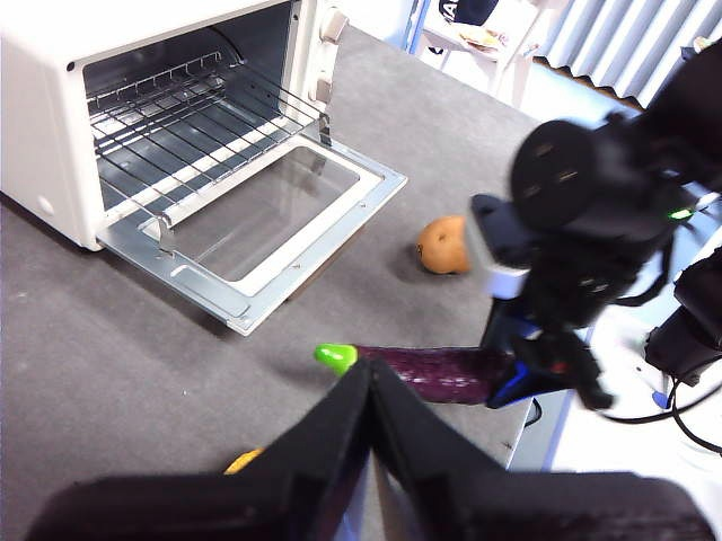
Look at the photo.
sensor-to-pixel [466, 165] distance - 0.73 metres.
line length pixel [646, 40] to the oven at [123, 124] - 2.99 metres.
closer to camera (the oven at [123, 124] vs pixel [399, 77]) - The oven at [123, 124].
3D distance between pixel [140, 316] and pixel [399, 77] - 0.62 metres.
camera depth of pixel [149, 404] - 0.39 metres.
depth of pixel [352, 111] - 0.76 metres.
